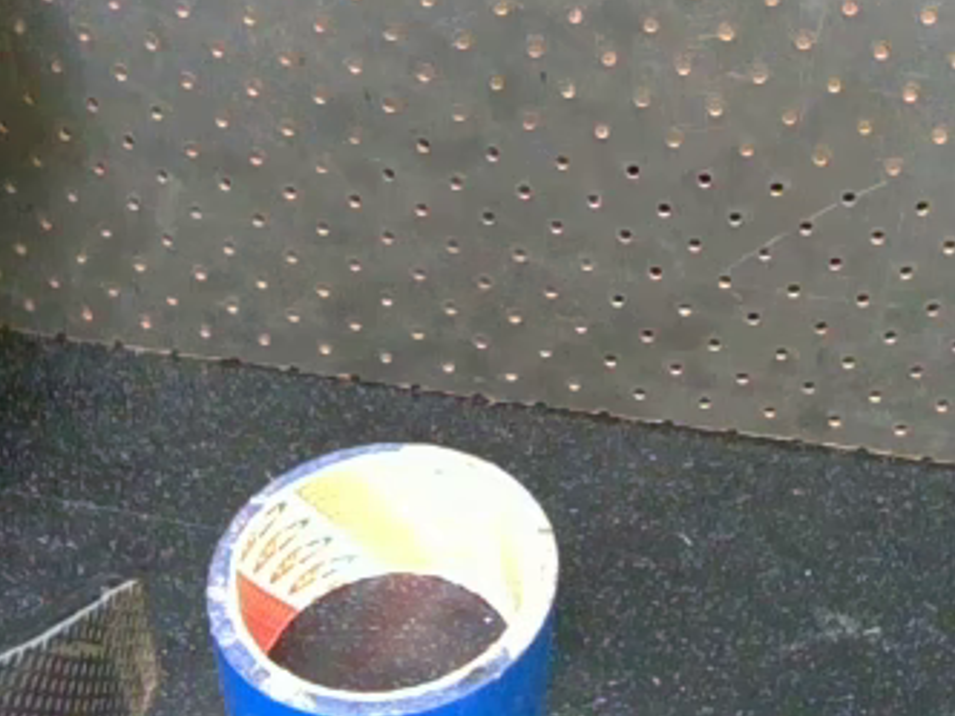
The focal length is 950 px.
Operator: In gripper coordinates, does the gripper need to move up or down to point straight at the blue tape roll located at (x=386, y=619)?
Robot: down
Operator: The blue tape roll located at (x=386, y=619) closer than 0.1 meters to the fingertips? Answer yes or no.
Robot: no
